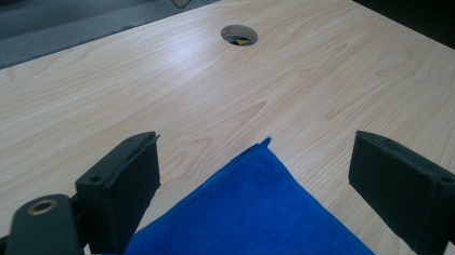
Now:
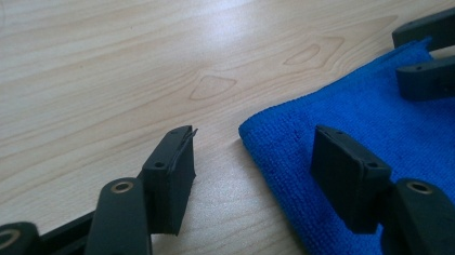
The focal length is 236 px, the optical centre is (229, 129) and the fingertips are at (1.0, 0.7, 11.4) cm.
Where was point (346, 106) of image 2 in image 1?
[194, 220]
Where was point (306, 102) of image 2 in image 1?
[157, 224]
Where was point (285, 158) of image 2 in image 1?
out of view
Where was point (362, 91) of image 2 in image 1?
[214, 197]
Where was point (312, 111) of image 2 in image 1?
[160, 236]
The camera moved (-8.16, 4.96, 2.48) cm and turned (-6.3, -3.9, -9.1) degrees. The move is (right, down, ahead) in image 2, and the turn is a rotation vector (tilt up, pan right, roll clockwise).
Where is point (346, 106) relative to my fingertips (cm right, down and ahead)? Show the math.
In image 1: (194, 220)
Lens distortion: small
Without the rotation = (194, 220) rotated by (6.3, 3.9, 9.1) degrees = (200, 186)
Disparity in x = 200 − 346 = -146 px
Pixels from centre = 200 − 229 = -29 px
Depth = (focal length × move right − pixels from centre × move ahead) / disparity = (236 × (-8.16) − (-29) × 2.48) / (-146) = (-1925.76 − (-71.92)) / (-146) = -1853.84 / (-146) = 12.7 cm
Right of the camera = (x − centre x) × depth / focal length = (346 − 229) × 12.7 / 236 = 6.3 cm
Down from the camera = (y − centre y) × depth / focal length = (106 − 129) × 12.7 / 236 = -1.2 cm
From the fingertips = (right, down, depth) − fingertips = (6.3, -1.2, 12.7) − (1.0, 0.7, 11.4) = (5.3, -1.9, 1.3) cm
Between the fingers? no
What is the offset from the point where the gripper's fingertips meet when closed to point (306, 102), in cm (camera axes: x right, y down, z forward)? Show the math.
In image 1: (157, 224)
Lens distortion: small
Without the rotation = (157, 224) rotated by (6.3, 3.9, 9.1) degrees = (165, 183)
Disparity in x = 165 − 306 = -141 px
Pixels from centre = 165 − 229 = -64 px
Depth = (focal length × move right − pixels from centre × move ahead) / disparity = (236 × (-8.16) − (-64) × 2.48) / (-141) = (-1925.76 − (-158.72)) / (-141) = -1767.04 / (-141) = 12.5 cm
Right of the camera = (x − centre x) × depth / focal length = (306 − 229) × 12.5 / 236 = 4.1 cm
Down from the camera = (y − centre y) × depth / focal length = (102 − 129) × 12.5 / 236 = -1.4 cm
From the fingertips = (right, down, depth) − fingertips = (4.1, -1.4, 12.5) − (1.0, 0.7, 11.4) = (3.1, -2.1, 1.1) cm
Between the fingers? no
